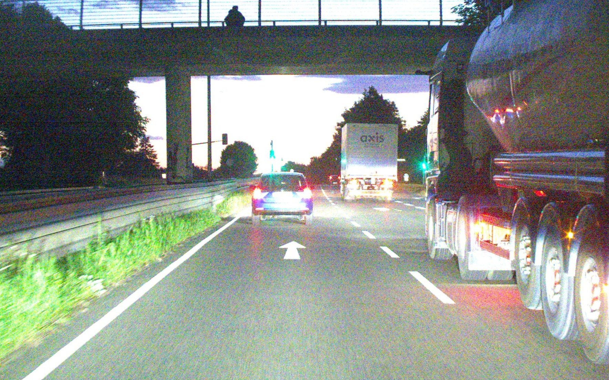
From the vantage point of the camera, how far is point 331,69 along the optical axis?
39.4m

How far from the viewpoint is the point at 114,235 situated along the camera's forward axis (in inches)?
654

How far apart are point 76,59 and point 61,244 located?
2375cm

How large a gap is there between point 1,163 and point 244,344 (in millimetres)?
67284

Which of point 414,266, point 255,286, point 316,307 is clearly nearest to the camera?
point 316,307

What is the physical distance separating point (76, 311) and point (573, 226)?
4.78m

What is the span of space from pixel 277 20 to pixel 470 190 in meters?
24.3

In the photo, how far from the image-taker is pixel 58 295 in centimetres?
1069

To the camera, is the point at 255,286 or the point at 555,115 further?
the point at 255,286

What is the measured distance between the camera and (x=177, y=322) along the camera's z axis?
11418 millimetres

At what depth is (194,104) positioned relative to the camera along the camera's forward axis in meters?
37.2

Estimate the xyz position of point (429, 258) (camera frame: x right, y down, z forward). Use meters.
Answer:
(2.06, 1.11, 19.40)

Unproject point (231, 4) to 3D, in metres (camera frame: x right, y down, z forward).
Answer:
(-2.20, -5.54, 35.55)

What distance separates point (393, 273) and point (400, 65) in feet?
76.8

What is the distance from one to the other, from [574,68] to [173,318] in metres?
4.52

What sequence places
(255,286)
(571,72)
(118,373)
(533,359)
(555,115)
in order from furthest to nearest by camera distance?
(255,286), (555,115), (571,72), (533,359), (118,373)

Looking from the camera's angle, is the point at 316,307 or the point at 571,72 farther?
the point at 316,307

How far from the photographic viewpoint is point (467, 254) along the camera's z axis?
660 inches

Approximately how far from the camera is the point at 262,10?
3540 centimetres

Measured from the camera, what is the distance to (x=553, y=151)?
12176 mm

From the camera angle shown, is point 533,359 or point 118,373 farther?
point 533,359

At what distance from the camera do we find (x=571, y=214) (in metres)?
10.5

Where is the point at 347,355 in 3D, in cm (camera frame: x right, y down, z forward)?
(34, 132, 948)
